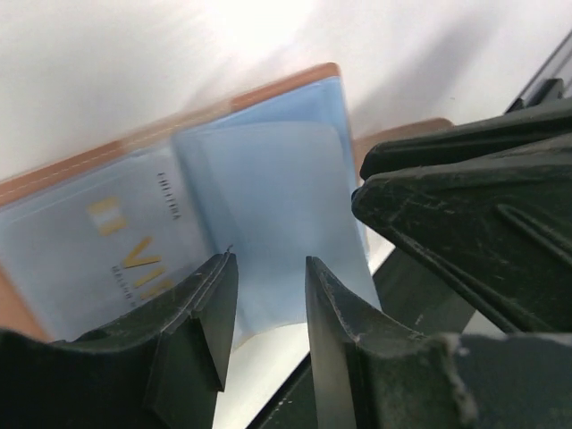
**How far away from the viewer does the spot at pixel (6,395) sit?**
3.3 centimetres

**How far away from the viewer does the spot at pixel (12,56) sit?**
10.5 centimetres

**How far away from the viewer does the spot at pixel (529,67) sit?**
30.5 centimetres

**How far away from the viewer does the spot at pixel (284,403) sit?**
20.6 centimetres

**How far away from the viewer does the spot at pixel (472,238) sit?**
10.1 centimetres

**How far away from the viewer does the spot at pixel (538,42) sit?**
30.3 centimetres

